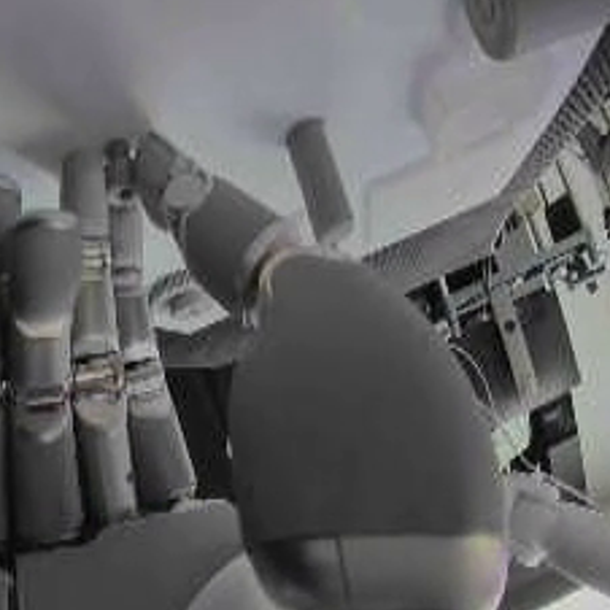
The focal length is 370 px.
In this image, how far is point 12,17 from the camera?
5.6 cm

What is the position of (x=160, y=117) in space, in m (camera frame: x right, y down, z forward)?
(-0.048, -0.054, 0.114)

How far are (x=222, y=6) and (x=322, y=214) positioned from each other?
0.064 m

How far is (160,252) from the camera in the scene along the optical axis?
7.98 inches

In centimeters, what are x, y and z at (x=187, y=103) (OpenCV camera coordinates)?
(-3.9, -5.7, 11.5)

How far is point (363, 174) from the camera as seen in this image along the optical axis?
0.219 m

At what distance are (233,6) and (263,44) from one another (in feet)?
0.061

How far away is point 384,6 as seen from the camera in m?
0.114

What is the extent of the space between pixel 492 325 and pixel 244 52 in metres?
1.437

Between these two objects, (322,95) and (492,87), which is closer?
(322,95)

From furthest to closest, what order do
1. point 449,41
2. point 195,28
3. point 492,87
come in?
point 492,87, point 449,41, point 195,28

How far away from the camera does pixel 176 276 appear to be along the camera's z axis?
0.786 ft

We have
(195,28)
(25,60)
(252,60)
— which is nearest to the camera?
(25,60)

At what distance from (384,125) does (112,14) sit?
14.1 centimetres

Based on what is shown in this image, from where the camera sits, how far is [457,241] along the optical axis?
51.0cm

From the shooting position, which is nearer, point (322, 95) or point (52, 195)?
point (52, 195)

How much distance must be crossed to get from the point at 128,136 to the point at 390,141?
0.140 m

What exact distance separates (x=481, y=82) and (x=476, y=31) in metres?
0.066

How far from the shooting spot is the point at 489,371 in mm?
1321

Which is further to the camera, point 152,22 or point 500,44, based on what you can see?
point 500,44

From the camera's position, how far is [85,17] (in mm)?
69

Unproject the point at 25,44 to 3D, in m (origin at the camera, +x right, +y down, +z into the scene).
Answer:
(-0.068, -0.055, 0.064)

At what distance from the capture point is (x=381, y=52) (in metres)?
0.134
